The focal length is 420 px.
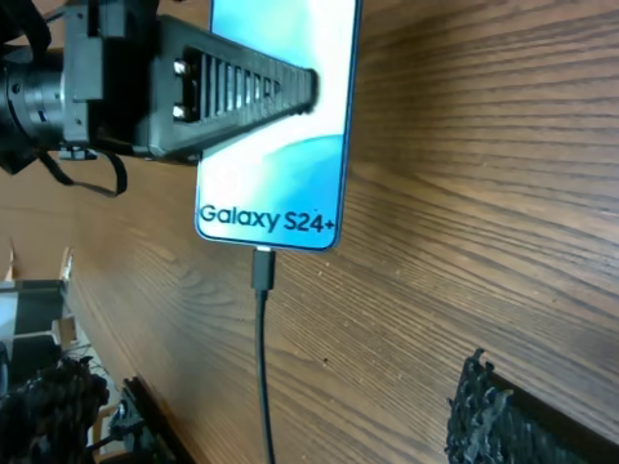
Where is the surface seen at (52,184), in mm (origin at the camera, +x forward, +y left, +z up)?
(821, 531, 97)

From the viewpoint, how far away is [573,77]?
0.727 feet

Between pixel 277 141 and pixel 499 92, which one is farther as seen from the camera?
pixel 499 92

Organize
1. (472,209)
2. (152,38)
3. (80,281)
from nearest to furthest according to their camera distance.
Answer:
(152,38), (472,209), (80,281)

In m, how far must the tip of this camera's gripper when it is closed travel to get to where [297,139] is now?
0.128

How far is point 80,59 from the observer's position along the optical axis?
0.542ft

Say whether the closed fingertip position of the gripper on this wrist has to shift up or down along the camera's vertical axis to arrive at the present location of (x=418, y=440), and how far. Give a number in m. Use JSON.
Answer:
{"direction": "down", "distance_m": 0.099}

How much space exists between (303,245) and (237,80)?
0.082 metres

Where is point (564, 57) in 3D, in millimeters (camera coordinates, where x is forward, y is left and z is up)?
(225, -131, 90)

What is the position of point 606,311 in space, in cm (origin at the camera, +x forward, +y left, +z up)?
(20.9, -14.1, -3.8)

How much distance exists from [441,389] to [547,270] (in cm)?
9.6

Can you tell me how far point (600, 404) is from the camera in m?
0.209

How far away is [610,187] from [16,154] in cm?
30.5

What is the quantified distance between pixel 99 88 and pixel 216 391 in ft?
1.158

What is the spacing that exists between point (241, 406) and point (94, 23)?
35.0 centimetres

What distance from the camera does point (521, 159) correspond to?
0.777 ft

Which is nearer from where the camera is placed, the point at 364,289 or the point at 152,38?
the point at 152,38

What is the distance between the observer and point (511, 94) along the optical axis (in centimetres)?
24.2

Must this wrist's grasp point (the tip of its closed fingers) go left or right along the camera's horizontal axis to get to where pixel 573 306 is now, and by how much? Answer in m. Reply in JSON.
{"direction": "right", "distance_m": 0.138}

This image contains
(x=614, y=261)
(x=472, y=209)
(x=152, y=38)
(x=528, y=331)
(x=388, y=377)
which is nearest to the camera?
(x=152, y=38)

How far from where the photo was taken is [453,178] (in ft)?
0.865

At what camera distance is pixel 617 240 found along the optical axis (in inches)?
8.14

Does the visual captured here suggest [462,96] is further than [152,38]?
Yes

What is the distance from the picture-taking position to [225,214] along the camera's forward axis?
0.204 meters

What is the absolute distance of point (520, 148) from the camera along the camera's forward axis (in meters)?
0.238

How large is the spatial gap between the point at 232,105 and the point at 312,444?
0.903ft

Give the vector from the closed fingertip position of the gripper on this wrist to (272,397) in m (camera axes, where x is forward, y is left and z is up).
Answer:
(0.277, 0.026, -0.113)
